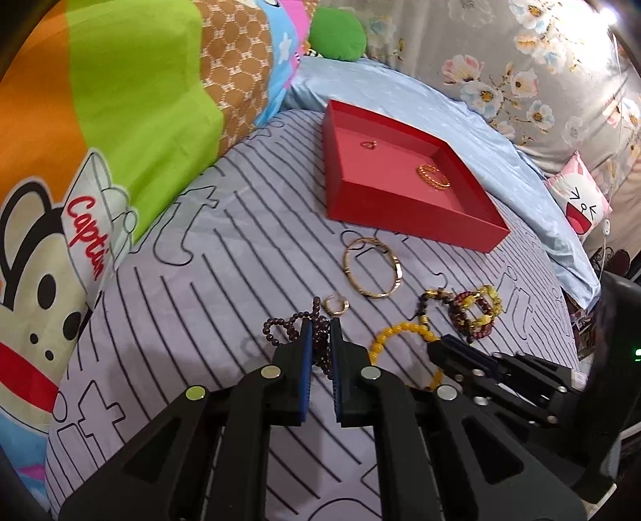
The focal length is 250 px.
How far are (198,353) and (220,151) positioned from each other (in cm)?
22.5

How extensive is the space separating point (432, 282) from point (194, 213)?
23.5 centimetres

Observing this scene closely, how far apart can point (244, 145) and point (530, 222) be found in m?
0.633

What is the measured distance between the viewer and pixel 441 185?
34.7 cm

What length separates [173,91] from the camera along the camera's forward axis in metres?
0.168

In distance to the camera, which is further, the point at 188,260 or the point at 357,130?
the point at 357,130

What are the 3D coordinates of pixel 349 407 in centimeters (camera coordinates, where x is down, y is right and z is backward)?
(4.6, 0.9, -6.7)

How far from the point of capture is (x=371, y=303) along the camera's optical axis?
0.197m

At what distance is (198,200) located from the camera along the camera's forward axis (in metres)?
0.207

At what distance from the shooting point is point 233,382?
0.135 meters

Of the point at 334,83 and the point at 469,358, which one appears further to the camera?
the point at 334,83

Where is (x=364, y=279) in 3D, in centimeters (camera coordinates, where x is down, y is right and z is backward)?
(1.6, 3.8, -21.0)

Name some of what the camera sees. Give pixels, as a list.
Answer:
- dark purple bead strand [288, 325]
- bright cartoon quilt [120, 120]
- pink cushion [577, 200]

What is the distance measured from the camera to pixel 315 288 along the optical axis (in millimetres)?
191

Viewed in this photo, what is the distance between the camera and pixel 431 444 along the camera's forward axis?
5.6cm

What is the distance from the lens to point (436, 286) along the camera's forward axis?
228mm

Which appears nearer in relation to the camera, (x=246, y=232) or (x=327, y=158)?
(x=246, y=232)

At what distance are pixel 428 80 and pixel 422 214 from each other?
3.621ft
